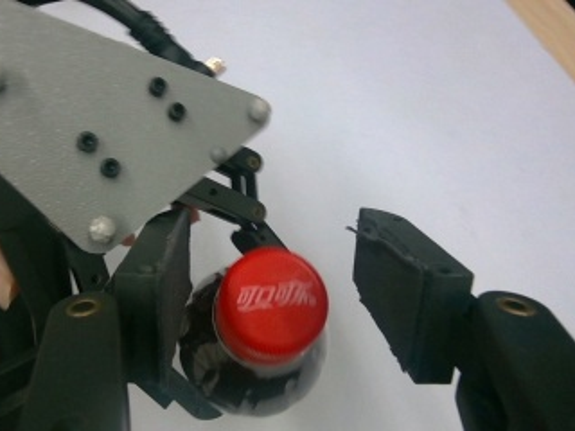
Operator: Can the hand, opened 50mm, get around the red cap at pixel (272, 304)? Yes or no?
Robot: yes
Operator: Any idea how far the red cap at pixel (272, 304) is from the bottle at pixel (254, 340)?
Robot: Taking depth into account, the red cap at pixel (272, 304) and the bottle at pixel (254, 340) are 9mm apart.
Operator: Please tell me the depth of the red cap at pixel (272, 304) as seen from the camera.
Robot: The camera sees the red cap at pixel (272, 304) at a depth of 91mm.
